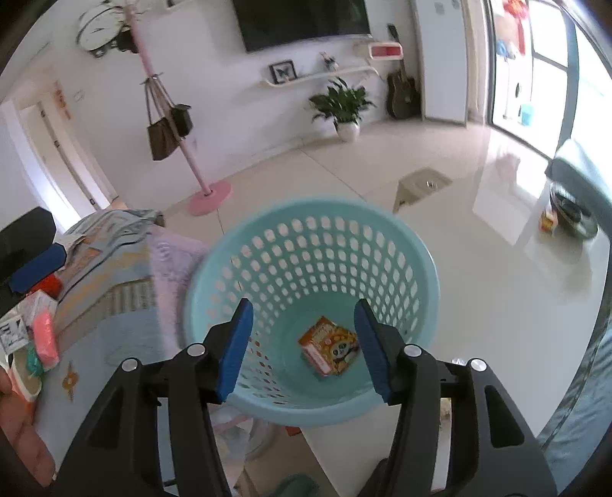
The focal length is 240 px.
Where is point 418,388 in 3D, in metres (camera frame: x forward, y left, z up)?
(0.054, -0.033, -0.041)

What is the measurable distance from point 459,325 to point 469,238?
241 mm

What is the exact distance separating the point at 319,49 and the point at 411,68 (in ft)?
3.221

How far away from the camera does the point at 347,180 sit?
55.08 inches

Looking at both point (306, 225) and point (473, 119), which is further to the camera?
point (473, 119)

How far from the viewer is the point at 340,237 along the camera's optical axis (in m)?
0.327

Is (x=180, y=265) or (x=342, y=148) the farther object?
(x=342, y=148)

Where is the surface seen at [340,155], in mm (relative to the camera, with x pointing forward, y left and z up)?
(1615, -256, 683)

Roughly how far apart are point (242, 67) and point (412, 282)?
1.707 meters

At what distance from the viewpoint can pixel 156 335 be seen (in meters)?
0.141

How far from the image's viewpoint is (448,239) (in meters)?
0.493

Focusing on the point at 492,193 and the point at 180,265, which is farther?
the point at 492,193

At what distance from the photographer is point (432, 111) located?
174.1 cm

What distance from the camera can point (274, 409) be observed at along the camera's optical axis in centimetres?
15.1

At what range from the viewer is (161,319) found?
0.155 m

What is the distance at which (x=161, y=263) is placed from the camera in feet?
0.654

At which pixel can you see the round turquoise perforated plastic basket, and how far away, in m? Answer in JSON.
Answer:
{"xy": [267, 229], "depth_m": 0.317}

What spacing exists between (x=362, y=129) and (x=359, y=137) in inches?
7.18
